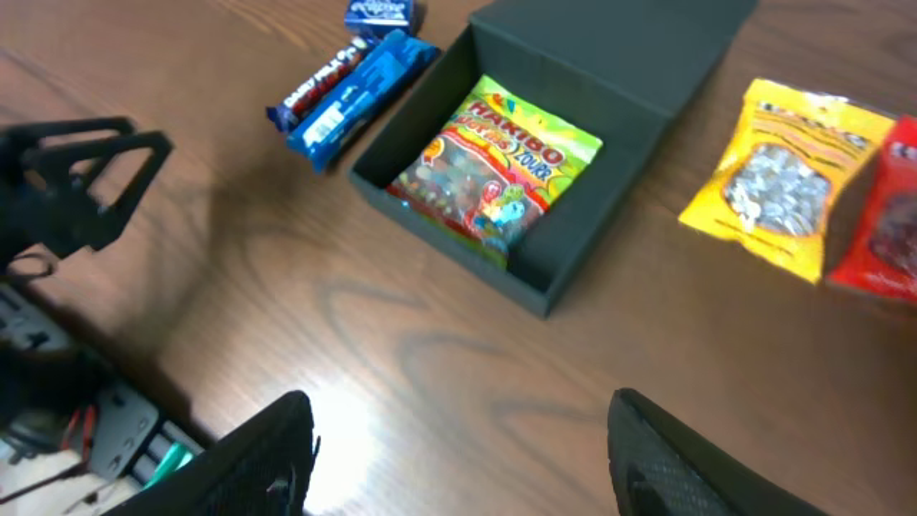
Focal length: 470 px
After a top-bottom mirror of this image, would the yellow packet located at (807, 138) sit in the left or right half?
right
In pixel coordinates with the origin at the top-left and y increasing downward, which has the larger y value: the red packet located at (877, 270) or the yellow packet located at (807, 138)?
the red packet
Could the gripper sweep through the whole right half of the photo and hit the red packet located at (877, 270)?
yes
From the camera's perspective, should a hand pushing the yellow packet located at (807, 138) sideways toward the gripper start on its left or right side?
right
